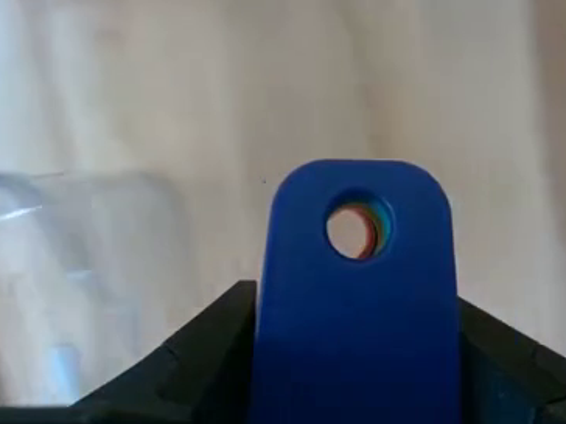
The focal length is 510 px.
From where the camera sits, does the point at 545,162 lie nearer than the point at 111,55? (Y/N)
Y

Tell me the distance between the camera and the point at 249,118.
about 24.0 centimetres

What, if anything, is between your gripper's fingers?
a dark blue piece with a round hole

For this image, is the stacked handles at pixel 355,340 less than 18 centimetres away from the camera? (Y/N)
Y

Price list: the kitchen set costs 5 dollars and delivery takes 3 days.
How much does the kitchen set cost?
5 dollars

Answer this for the image: the point at 375,340 closer to the camera than the point at 481,143? (Y/N)
Y

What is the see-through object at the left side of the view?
a clear plastic container

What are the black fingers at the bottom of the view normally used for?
They are used to grip and hold objects.

